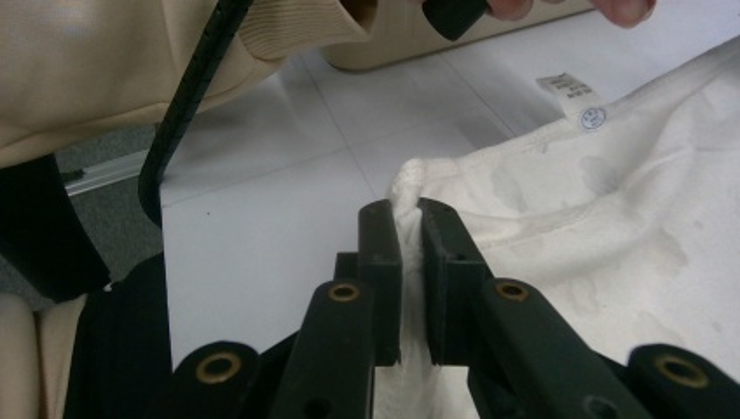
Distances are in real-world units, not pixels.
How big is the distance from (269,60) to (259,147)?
0.06m

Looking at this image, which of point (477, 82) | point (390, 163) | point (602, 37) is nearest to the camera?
point (390, 163)

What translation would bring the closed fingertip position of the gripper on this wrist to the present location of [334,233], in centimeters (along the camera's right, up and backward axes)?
(-2.6, -0.5, -7.5)

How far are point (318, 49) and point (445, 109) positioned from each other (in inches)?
4.38

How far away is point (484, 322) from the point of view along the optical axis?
68 millimetres

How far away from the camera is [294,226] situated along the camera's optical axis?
0.19 m

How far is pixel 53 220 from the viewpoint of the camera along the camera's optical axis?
1.052 ft

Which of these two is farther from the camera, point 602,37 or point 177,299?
point 602,37

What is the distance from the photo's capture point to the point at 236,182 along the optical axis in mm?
210

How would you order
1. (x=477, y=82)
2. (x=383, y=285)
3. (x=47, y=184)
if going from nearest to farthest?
1. (x=383, y=285)
2. (x=477, y=82)
3. (x=47, y=184)

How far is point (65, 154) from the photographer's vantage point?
1152 mm

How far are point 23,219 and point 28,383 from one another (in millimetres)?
152

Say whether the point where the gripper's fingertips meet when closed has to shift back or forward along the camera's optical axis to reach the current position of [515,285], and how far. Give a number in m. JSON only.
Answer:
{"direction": "back", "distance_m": 0.041}

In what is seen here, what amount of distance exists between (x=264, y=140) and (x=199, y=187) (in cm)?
4.7

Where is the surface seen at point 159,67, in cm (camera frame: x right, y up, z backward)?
(-10.2, 6.9, -18.3)

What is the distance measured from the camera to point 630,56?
25.9 centimetres

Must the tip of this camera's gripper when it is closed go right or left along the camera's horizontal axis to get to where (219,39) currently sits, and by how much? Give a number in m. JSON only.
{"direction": "left", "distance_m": 0.068}

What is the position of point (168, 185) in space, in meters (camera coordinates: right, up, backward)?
(-0.112, 0.013, -0.211)

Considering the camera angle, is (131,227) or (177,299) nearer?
(177,299)

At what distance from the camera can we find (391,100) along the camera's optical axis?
24.4 cm

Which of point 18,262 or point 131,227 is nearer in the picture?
point 18,262

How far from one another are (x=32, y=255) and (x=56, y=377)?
0.15 metres

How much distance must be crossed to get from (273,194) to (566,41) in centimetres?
23.6

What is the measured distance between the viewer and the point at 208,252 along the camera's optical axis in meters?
0.18

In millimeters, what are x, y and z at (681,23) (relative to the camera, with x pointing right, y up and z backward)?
(232, 137, -280)

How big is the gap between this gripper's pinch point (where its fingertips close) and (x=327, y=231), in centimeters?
8.1

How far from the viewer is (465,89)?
0.25 metres
